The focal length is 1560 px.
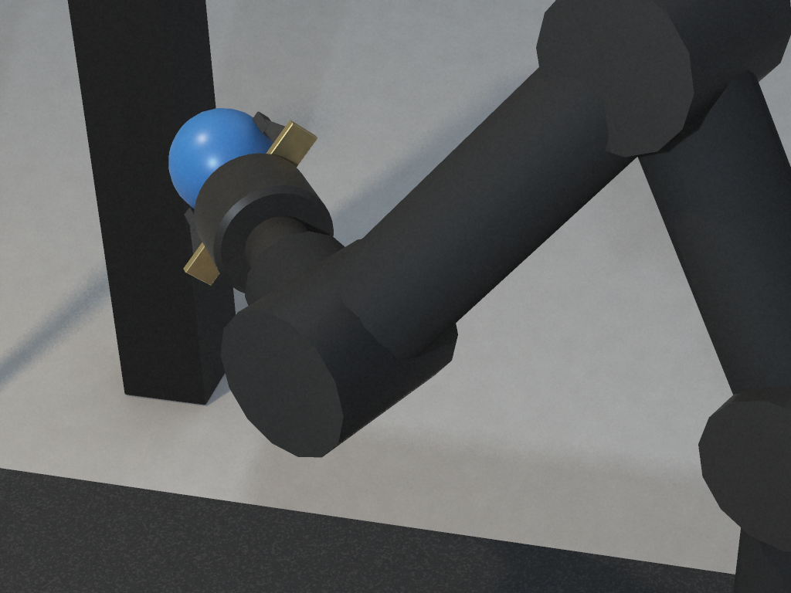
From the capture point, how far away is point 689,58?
0.700 metres

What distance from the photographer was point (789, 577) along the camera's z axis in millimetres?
815

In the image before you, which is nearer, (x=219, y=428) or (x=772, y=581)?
(x=772, y=581)

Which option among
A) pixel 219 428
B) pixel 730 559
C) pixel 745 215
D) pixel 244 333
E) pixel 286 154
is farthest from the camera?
pixel 219 428

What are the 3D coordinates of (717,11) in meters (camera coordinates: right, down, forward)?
(0.148, -0.131, 0.720)

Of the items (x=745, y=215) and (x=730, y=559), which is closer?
(x=745, y=215)

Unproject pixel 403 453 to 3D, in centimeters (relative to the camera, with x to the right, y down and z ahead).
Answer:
(1.2, 23.6, 234.7)

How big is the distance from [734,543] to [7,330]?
127.4 cm

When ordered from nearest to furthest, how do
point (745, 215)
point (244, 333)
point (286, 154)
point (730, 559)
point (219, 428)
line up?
point (745, 215) → point (244, 333) → point (286, 154) → point (730, 559) → point (219, 428)

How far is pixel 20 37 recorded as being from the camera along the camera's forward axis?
377.9cm

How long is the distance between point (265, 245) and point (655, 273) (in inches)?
76.39

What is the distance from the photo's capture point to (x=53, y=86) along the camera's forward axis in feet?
11.578

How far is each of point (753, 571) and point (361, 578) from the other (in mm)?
271

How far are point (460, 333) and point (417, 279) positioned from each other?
1.839m

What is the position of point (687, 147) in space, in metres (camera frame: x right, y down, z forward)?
(0.139, -0.071, 0.741)

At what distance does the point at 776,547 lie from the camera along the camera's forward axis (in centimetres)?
79.2

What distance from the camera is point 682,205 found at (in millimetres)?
755

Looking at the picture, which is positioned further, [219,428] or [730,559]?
[219,428]

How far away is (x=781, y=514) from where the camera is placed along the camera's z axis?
78.1 cm

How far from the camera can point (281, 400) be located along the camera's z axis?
32.08 inches

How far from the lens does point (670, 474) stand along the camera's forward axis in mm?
2288

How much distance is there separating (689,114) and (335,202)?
7.625ft

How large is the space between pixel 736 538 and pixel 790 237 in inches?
58.49
